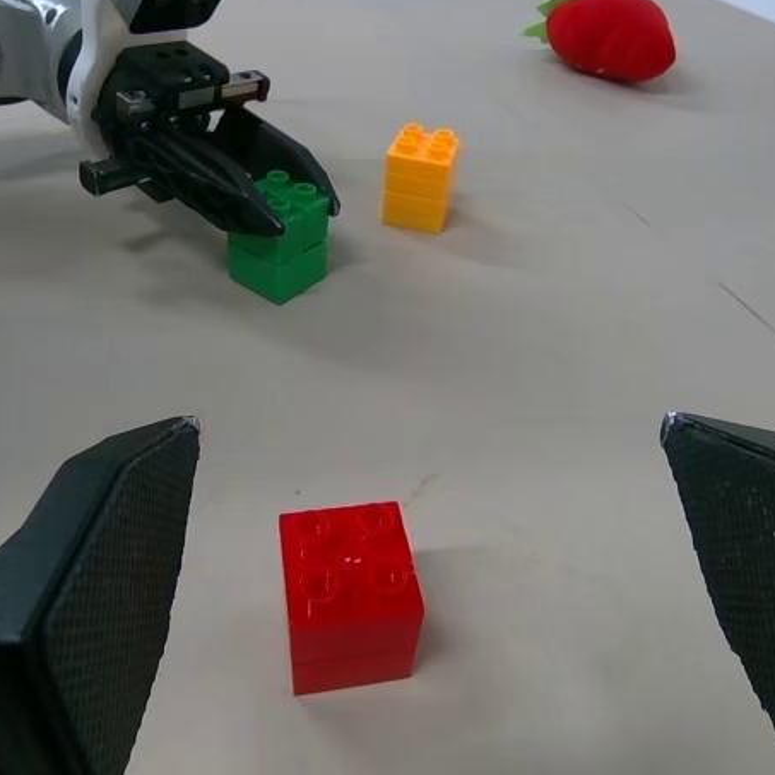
Q: Not the length, the width: how wide is the red cube located at 351,596 in cm? A rough figure will do. Just the number.
A: 3
Q: The red cube located at 351,596 is how far from the camera in cm? A rough figure will do. Just the number.
A: 15
Q: What's the overall length of the red cube located at 351,596 in cm? A rough figure will do. Just the number.
A: 4
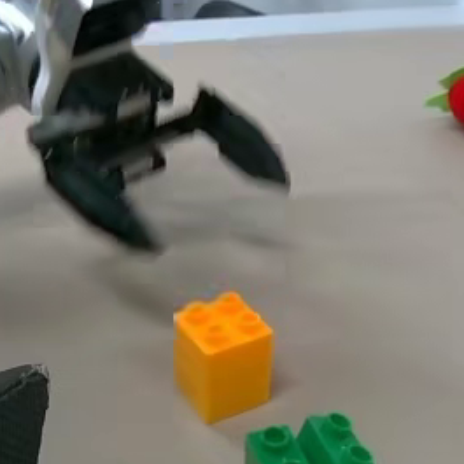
Q: Not the length, the width: how wide is the yellow-orange cube located at 224,354 in cm? A rough figure will do. Just the number.
A: 4
Q: The yellow-orange cube located at 224,354 is how far from the camera in cm? A rough figure will do. Just the number.
A: 27
